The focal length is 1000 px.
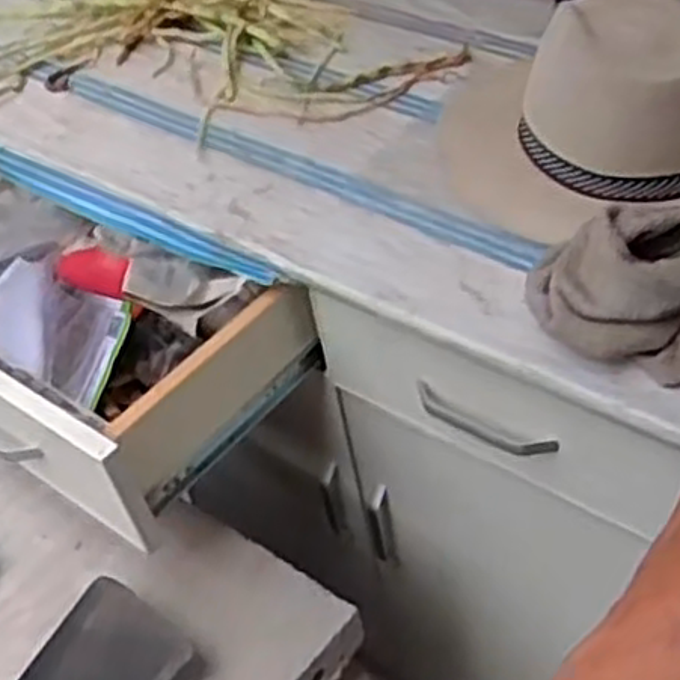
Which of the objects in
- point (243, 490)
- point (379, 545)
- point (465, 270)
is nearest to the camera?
point (465, 270)

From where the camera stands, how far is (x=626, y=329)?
682mm

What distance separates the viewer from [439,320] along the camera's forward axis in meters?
0.778

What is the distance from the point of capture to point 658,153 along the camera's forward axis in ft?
2.651

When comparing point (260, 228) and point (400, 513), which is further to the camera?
point (400, 513)

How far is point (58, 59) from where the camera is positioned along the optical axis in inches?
45.63

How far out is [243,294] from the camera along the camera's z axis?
88.4cm

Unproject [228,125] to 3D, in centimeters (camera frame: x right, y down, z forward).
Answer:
(-11.1, -21.5, 102.2)

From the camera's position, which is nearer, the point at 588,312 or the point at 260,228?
the point at 588,312

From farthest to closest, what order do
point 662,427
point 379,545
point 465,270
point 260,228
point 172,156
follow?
point 379,545, point 172,156, point 260,228, point 465,270, point 662,427

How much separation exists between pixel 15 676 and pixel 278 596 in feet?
0.748

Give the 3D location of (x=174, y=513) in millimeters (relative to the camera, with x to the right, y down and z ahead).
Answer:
(-152, 160, 931)

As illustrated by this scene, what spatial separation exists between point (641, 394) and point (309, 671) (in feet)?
1.233

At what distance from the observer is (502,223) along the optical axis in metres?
0.848

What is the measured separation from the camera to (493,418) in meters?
0.806

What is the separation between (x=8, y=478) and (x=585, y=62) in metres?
0.670

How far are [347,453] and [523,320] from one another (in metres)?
0.336

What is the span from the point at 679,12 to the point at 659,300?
31.6 centimetres

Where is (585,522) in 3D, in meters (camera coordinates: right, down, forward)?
(0.201, 0.149, 0.804)

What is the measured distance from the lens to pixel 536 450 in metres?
0.783

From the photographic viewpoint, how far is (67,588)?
921 millimetres

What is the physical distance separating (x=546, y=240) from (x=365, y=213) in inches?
6.37

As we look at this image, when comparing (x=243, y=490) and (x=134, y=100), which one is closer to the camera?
(x=134, y=100)
